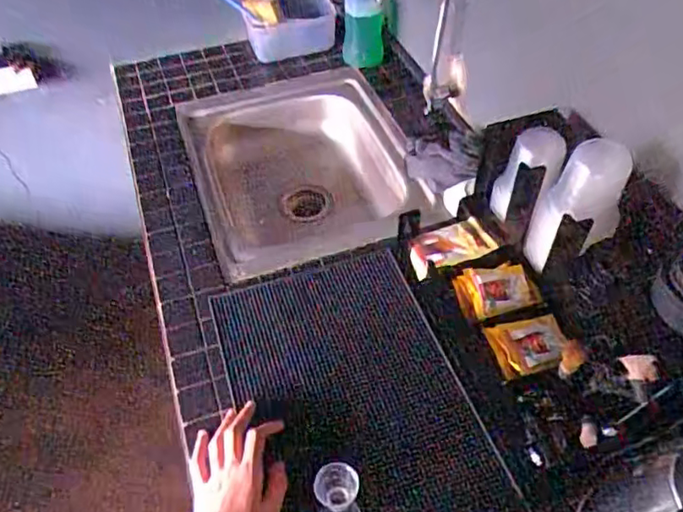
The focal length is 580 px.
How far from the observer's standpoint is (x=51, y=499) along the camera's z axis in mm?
713

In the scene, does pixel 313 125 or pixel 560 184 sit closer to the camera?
pixel 560 184

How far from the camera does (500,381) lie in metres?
0.69

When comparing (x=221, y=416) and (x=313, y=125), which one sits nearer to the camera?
(x=221, y=416)

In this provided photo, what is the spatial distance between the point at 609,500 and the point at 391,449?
9.23 inches

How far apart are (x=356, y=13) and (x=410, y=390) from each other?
91.7 cm

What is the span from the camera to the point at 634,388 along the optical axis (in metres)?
0.60

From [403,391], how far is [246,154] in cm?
69.6

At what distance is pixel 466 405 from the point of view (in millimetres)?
698

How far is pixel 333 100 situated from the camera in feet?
3.98

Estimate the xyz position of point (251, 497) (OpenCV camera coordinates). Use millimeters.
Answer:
(-100, 268, 643)

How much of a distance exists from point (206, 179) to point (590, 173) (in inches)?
25.79

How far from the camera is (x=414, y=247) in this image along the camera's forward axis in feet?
2.75

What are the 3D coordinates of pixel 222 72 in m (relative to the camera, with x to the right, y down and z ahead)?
(-0.250, -0.387, 1.221)

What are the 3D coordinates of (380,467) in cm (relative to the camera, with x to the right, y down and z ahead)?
(4.6, 25.0, 68.6)

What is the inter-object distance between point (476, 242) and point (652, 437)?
1.139ft

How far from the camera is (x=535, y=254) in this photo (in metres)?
0.76

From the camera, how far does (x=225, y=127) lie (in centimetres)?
119.4

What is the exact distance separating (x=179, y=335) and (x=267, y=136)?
541mm

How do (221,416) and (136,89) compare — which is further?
(136,89)

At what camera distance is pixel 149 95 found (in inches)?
49.78
